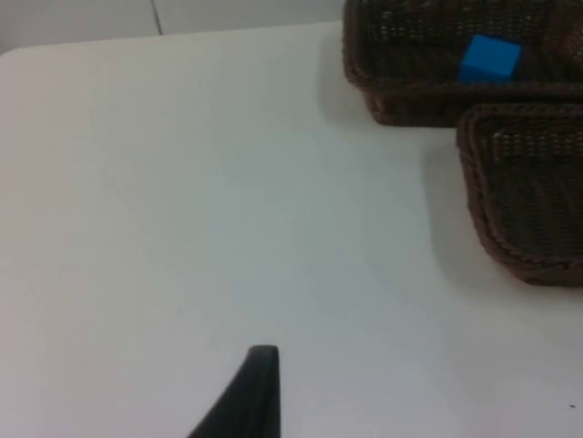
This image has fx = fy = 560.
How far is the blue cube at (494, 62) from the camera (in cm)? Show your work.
Actual size ≈ 5.2 cm
Opposite edges: (463, 57), (516, 66)
Apparent size = √((516 - 463)² + (66 - 57)²) = 54 px
Distance from the camera = focal length · actual size / apparent size = 560 · 5.2 / 54 = 53.9 cm
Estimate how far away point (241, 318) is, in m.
0.45
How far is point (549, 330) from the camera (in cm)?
44.1
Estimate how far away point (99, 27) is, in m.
0.72
